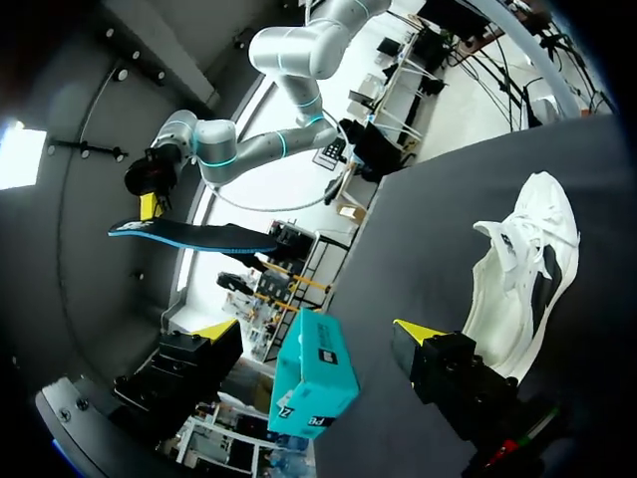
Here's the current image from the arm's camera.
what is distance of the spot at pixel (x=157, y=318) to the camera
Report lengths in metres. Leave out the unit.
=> 2.833
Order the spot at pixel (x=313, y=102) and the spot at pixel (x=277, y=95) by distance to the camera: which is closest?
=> spot at pixel (x=313, y=102)
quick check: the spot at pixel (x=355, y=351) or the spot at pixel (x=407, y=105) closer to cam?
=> spot at pixel (x=355, y=351)
